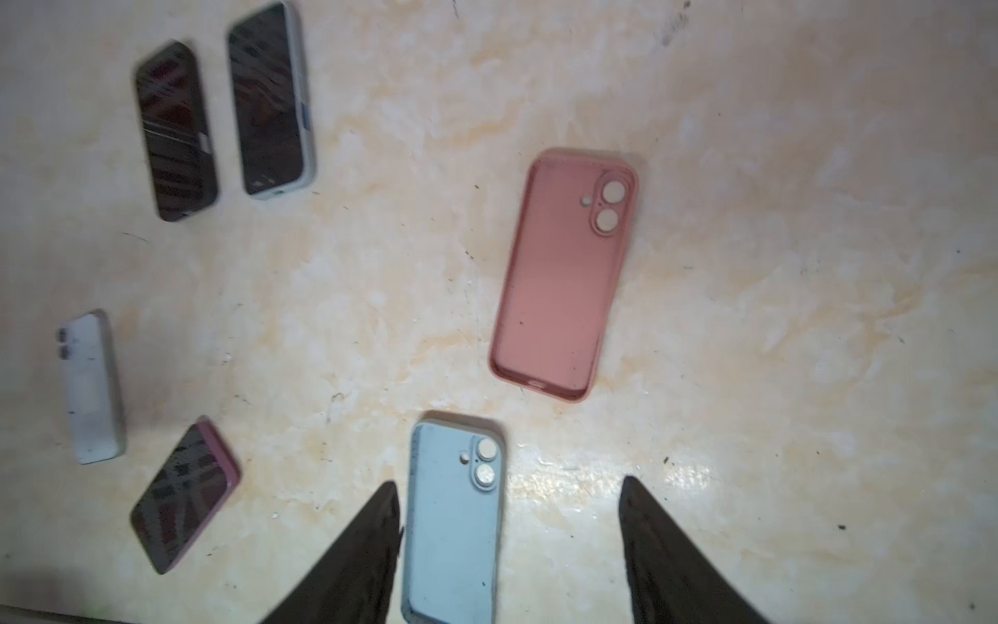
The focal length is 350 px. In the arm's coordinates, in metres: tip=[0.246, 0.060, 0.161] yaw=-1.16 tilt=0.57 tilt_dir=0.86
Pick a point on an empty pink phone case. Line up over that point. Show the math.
Empty pink phone case: pixel (562, 276)
Spot straight below the gripper: (561, 394)
Gap right in the image ~ 0.002 m
Gap up in the image ~ 0.074 m
Image right, in the arm's axes = (cos(yaw), sin(yaw)) = (cos(-1.16), sin(-1.16)) = (0.399, -0.917)
Image up, in the arm's axes = (-sin(yaw), cos(yaw)) = (0.917, 0.399)
Move = gap right * image right + gap up * image up = 0.002 * (0.399, -0.917) + 0.074 * (0.917, 0.399) = (0.069, 0.028) m
Target = tip + move = (0.246, 0.060) + (0.069, 0.028) = (0.315, 0.088) m
Length of the move = sqrt(0.069**2 + 0.028**2) = 0.074 m
Already lined up (within 0.02 m)? 0.074 >= 0.02, so no
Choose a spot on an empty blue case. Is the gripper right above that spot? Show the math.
Empty blue case: pixel (454, 519)
Spot straight below the gripper: (561, 394)
Gap right in the image ~ -0.082 m
Gap up in the image ~ -0.092 m
Image right, in the arm's axes = (cos(yaw), sin(yaw)) = (cos(-1.16), sin(-1.16)) = (0.399, -0.917)
Image up, in the arm's axes = (-sin(yaw), cos(yaw)) = (0.917, 0.399)
Move = gap right * image right + gap up * image up = -0.082 * (0.399, -0.917) + (-0.092) * (0.917, 0.399) = (-0.117, 0.038) m
Target = tip + move = (0.246, 0.060) + (-0.117, 0.038) = (0.129, 0.098) m
Length of the move = sqrt((-0.117)**2 + 0.038**2) = 0.123 m
Lined up (within 0.02 m)? 0.123 >= 0.02, so no
